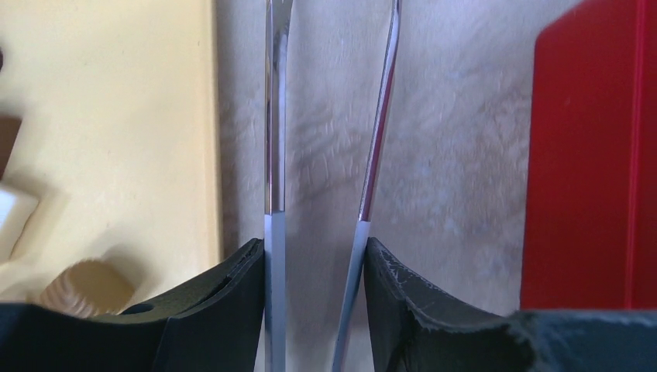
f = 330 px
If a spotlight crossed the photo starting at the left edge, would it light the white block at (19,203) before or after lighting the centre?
before
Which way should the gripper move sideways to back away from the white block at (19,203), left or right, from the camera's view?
right
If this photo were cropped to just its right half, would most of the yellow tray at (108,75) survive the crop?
no
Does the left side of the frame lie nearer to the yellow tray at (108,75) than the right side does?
yes
